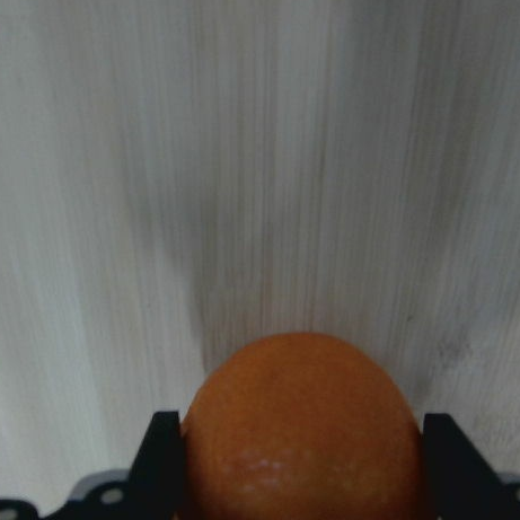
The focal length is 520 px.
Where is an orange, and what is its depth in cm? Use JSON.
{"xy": [301, 432], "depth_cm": 12.4}
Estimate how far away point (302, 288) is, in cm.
16.2
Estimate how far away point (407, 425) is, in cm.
13.7
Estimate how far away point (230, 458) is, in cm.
12.4
